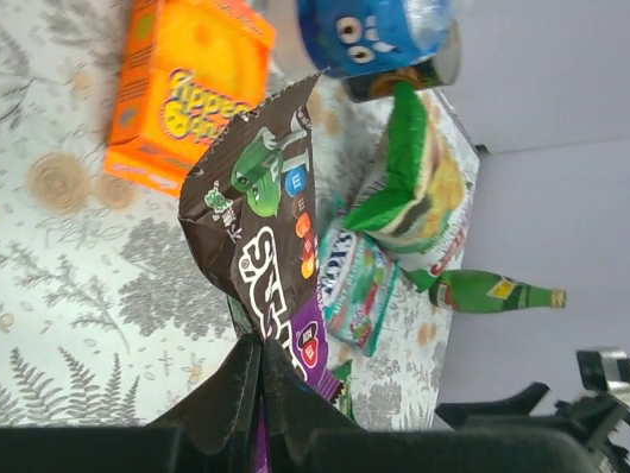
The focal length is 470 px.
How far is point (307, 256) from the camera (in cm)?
14.9
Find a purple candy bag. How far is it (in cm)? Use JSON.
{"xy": [246, 201], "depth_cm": 11.6}
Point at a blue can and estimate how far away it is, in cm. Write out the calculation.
Pixel: (352, 38)
Opposite edges: (302, 39), (445, 39)
Size in the image = 445 - 302 = 143 px
Actual size: about 13.0 cm
Distance from the camera = focal length * actual size / size in the image = 470 * 13.0 / 143 = 42.7 cm
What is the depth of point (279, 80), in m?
0.451
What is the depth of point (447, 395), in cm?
86.3
